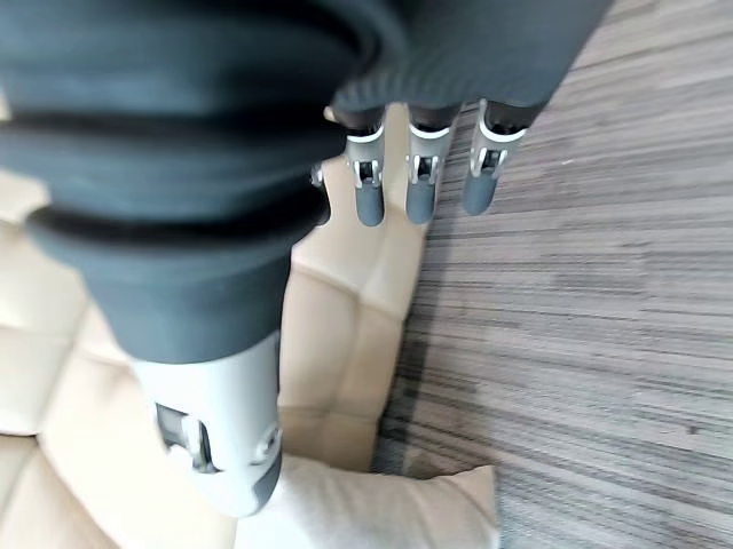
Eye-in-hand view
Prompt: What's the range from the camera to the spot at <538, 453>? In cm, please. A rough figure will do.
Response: 56

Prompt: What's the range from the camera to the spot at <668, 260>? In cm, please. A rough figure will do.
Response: 55

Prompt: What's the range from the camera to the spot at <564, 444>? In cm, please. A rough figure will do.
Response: 55

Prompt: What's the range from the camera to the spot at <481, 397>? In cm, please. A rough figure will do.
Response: 63

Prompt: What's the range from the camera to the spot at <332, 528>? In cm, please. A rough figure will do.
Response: 37

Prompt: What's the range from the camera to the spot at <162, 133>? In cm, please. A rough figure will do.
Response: 4

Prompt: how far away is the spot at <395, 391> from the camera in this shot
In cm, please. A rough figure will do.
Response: 72

